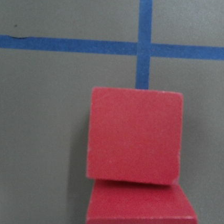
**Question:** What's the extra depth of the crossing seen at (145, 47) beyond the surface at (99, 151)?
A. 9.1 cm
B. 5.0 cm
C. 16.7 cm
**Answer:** B

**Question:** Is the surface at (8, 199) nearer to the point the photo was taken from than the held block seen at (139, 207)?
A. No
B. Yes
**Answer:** A

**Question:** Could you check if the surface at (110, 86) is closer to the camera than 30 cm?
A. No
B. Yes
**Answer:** B

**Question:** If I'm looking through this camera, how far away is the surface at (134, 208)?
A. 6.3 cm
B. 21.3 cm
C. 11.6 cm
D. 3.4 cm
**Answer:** C

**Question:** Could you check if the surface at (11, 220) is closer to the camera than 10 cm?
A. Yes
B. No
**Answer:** B

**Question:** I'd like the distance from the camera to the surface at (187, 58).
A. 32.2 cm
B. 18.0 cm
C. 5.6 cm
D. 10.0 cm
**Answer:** B

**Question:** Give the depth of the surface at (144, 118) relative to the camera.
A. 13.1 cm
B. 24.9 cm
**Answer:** A

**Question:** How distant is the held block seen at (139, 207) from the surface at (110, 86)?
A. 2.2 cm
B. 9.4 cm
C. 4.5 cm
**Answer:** B

